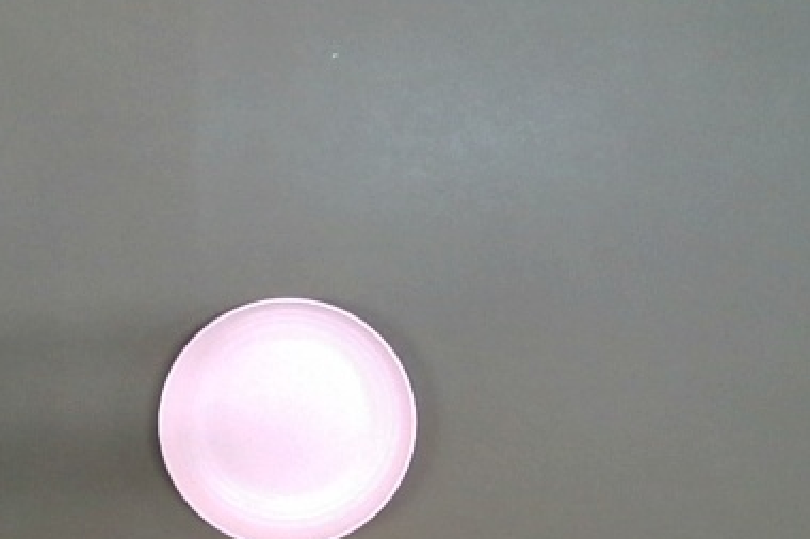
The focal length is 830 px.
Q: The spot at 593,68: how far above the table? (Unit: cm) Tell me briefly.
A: The spot at 593,68 is 0.0 cm above the table.
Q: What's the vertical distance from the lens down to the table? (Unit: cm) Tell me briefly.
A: The camera is 64.0 cm above the table.
